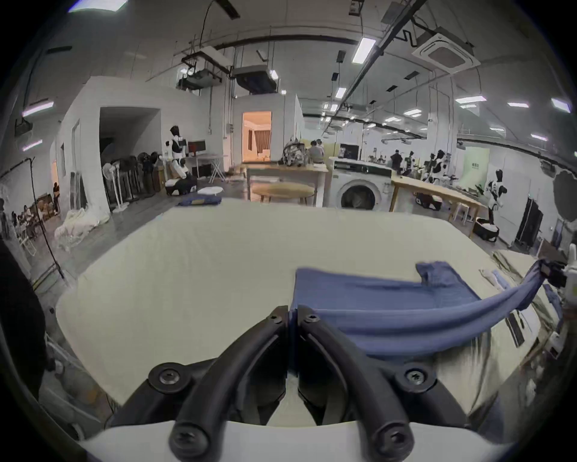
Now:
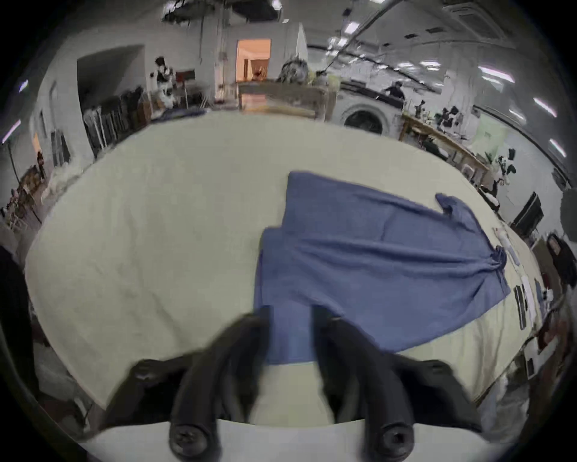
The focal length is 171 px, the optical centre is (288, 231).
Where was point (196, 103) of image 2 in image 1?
[207, 174]
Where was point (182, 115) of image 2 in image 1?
[200, 203]
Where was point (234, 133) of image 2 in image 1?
[251, 230]
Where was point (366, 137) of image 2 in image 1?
[359, 217]
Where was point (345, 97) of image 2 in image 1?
[339, 175]
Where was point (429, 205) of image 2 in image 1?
[408, 277]
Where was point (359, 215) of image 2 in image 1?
[347, 300]
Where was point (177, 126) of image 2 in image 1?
[201, 216]
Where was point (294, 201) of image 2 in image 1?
[302, 295]
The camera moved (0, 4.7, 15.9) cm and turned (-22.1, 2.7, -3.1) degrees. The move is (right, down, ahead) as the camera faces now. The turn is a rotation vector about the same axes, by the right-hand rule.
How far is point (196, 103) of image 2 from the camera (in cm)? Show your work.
In image 1: (207, 174)
Lens distortion: too large to triangulate
Estimated depth ≈ 359.8 cm
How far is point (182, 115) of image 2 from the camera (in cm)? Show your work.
In image 1: (200, 203)
Lens distortion: too large to triangulate
Estimated depth ≈ 62.1 cm
